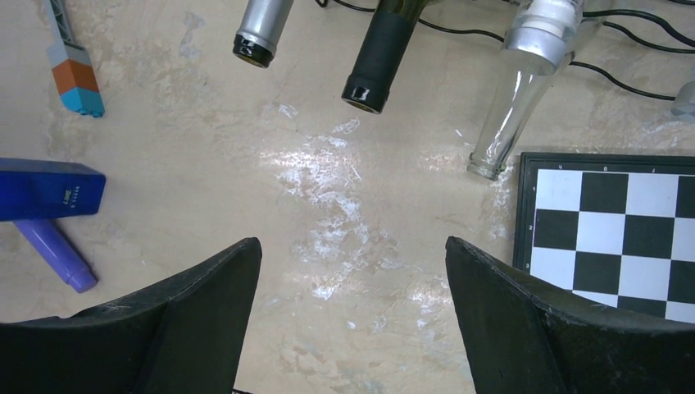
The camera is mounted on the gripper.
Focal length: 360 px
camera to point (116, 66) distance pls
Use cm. Approximately 47.5 centimeters.
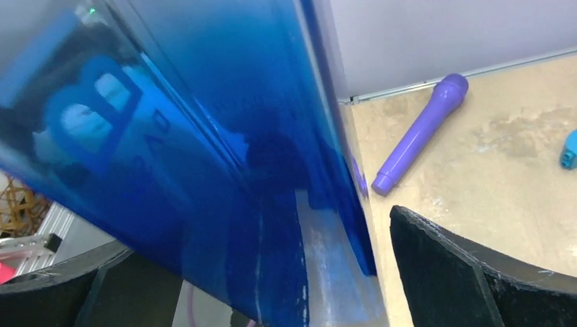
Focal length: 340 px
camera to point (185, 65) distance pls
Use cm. Approximately 6.3 centimeters.
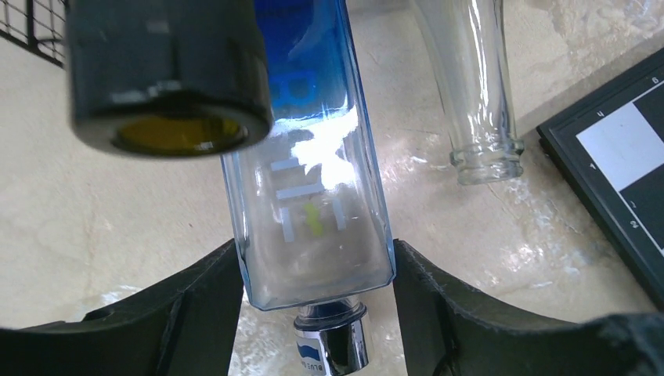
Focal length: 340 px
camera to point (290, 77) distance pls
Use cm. Approximately 12.9 centimeters.
